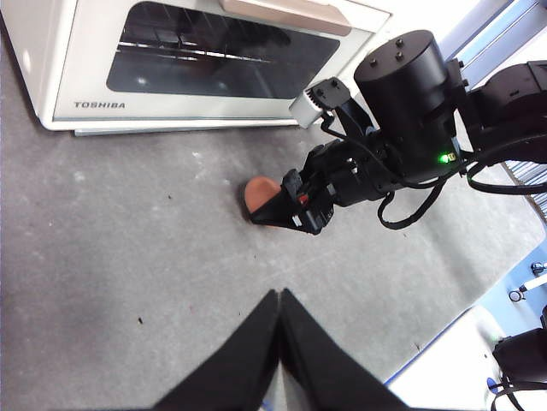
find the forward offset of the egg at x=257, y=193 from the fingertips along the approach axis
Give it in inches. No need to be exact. 11 inches
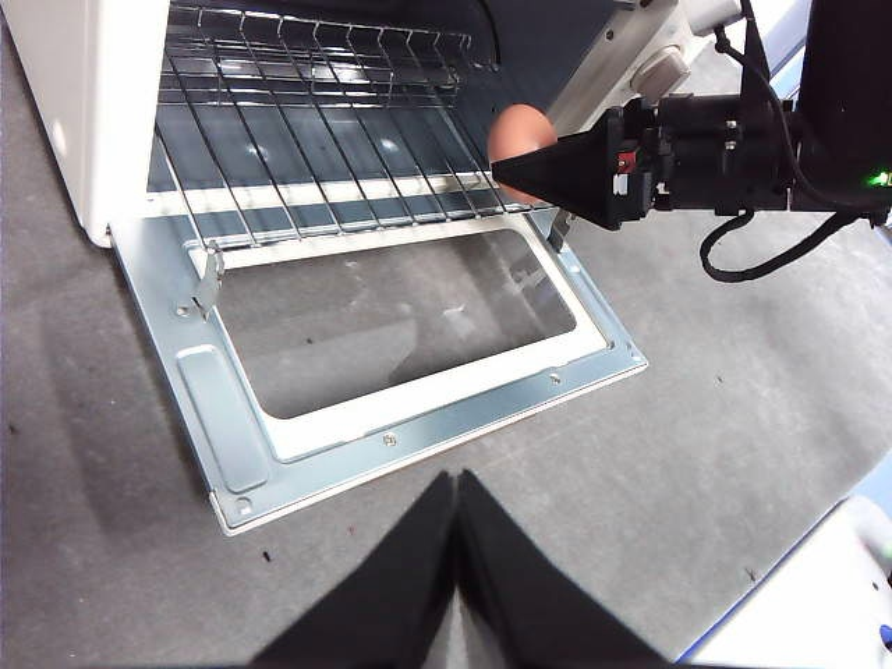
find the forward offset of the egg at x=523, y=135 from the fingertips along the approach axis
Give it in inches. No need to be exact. 12 inches
